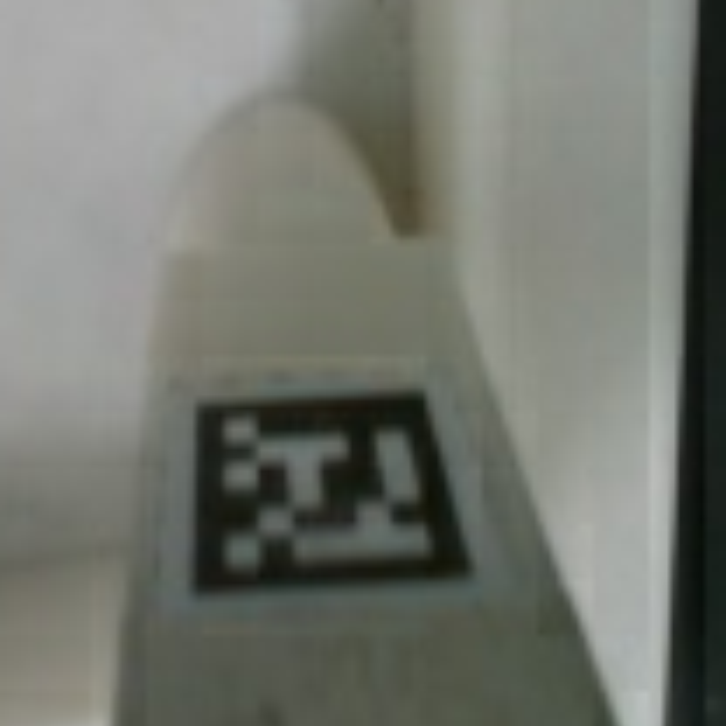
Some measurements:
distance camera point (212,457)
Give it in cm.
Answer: 8 cm, roughly.
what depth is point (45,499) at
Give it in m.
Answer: Roughly 0.15 m.
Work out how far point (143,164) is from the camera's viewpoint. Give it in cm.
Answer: Estimated at 14 cm.
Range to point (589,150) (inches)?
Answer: Its depth is about 5 in.
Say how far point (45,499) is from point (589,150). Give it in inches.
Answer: I get 3 in.
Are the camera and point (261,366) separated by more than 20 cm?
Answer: No
